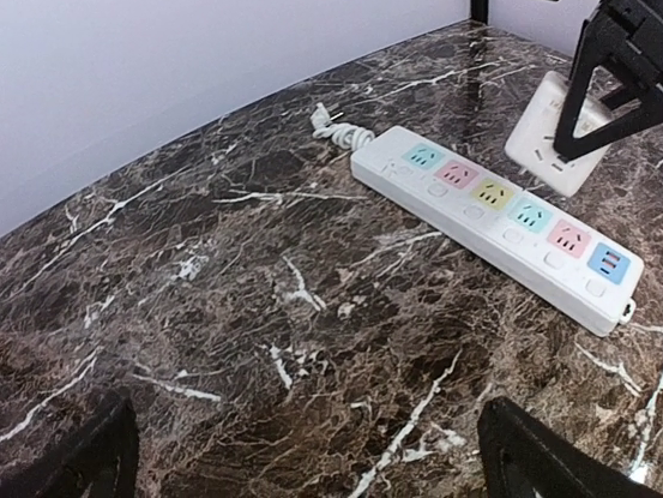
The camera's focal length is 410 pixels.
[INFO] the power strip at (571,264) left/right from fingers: 0.211 m right.
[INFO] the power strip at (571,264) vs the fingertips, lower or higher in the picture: Higher.
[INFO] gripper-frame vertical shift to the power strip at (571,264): 0.066 m down.
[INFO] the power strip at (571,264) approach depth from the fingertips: 0.178 m.
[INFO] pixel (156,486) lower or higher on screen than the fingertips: Lower.
